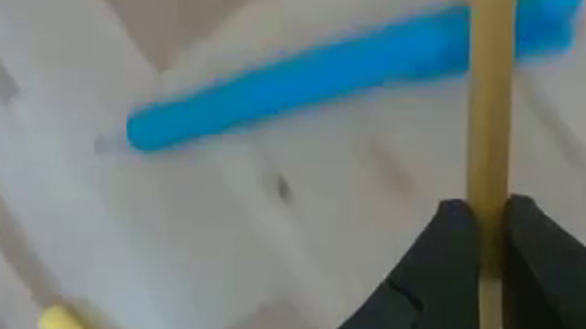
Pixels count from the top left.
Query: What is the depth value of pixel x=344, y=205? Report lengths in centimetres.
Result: 19.4
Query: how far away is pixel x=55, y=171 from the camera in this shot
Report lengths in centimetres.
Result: 23.1
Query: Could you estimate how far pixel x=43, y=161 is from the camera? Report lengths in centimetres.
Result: 23.3
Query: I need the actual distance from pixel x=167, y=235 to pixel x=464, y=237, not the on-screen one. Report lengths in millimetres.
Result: 146
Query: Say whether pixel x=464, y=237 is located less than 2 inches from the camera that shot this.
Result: no
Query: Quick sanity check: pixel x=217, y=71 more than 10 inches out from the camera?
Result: no
